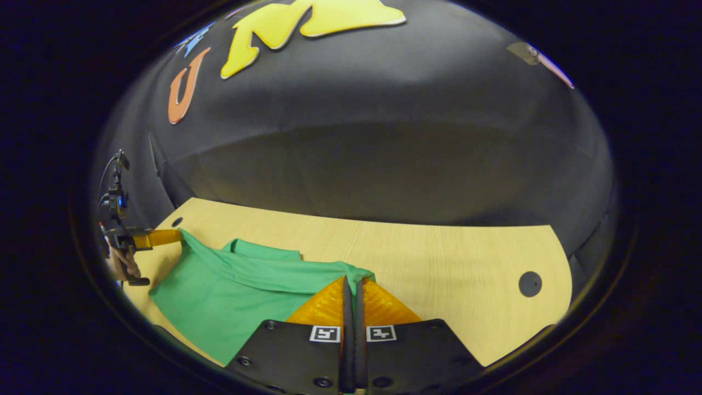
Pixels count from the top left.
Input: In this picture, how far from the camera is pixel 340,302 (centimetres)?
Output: 9.6 centimetres
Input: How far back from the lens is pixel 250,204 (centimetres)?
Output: 37.8 centimetres
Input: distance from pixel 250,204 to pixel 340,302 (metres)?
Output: 0.376 metres
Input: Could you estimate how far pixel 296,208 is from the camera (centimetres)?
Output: 33.7 centimetres
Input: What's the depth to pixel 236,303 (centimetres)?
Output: 15.5 centimetres
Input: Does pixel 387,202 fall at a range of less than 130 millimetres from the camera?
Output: No
